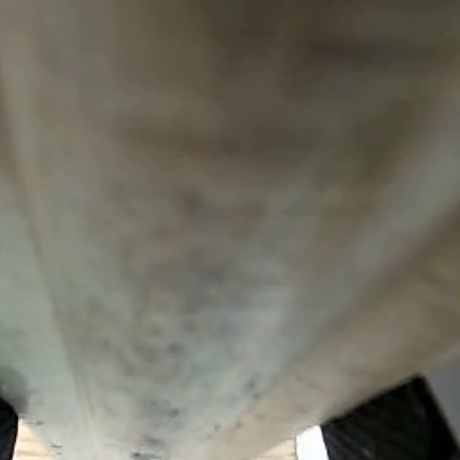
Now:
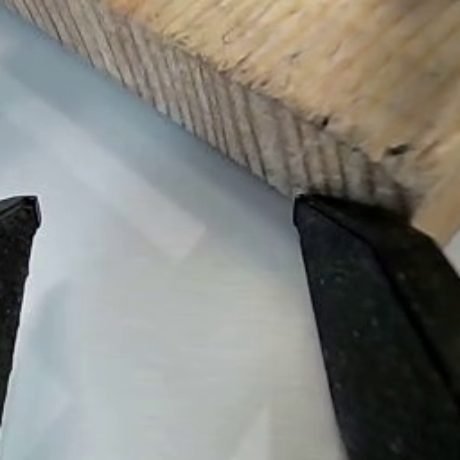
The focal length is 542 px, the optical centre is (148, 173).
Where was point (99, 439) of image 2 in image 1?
out of view
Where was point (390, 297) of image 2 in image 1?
on the gripper
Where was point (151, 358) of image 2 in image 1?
out of view
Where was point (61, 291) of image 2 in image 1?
out of view
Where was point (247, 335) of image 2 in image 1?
out of view
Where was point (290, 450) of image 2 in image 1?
out of view
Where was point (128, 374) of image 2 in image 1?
out of view
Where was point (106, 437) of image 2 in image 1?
out of view
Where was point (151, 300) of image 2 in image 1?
out of view
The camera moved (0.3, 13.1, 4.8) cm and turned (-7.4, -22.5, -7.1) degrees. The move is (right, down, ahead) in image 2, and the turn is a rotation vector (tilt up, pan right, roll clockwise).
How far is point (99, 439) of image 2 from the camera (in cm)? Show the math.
Same point in image 1: out of view, so can't triangulate
Depth ≈ 9.0 cm
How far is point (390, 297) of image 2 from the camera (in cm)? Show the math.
Same point in image 1: it moves with the camera, so can't triangulate
Depth ≈ 6.3 cm
